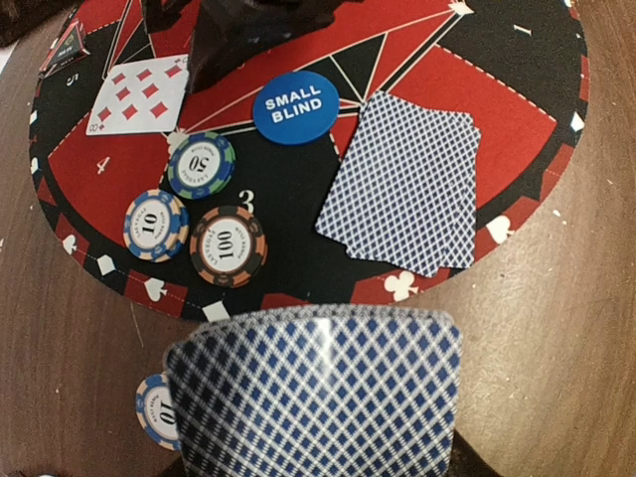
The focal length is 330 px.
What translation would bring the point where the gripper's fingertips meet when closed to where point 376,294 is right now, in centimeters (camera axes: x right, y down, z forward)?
(2.2, -3.1, 6.4)

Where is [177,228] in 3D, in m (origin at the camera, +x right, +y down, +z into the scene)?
(-0.080, -0.011, 0.166)

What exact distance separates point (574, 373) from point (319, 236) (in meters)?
0.161

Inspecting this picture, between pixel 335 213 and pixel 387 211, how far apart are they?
25 mm

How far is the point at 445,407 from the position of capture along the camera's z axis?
62 mm

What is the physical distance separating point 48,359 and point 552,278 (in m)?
0.330

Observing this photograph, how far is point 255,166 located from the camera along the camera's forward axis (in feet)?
0.566

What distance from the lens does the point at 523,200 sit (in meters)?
0.155

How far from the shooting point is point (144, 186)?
180 mm

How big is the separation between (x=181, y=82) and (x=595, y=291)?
11.17 inches

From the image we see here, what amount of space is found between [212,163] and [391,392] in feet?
0.492

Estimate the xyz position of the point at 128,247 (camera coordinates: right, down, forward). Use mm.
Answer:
(-113, 0, 168)

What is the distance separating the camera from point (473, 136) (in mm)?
159

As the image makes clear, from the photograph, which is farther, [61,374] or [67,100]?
[67,100]

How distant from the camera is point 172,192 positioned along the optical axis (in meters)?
0.176

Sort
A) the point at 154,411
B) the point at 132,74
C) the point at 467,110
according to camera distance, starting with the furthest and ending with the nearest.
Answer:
the point at 132,74 > the point at 467,110 > the point at 154,411

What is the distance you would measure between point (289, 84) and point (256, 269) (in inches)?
4.14

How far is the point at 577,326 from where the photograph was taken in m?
0.145

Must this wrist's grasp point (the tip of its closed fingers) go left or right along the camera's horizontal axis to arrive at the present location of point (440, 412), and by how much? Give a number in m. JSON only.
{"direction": "right", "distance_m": 0.023}

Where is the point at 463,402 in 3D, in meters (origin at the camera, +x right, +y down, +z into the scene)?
(0.069, 0.078, 0.148)

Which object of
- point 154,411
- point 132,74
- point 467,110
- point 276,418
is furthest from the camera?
point 132,74

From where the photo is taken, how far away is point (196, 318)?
16.5 cm

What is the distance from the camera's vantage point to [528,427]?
0.463ft

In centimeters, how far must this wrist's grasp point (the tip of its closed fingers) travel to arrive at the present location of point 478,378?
9.4

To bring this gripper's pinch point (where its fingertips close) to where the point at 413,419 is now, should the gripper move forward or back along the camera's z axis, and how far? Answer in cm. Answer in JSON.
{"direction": "back", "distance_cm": 3.2}

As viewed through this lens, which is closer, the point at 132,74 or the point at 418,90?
the point at 418,90

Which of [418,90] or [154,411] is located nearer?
[154,411]
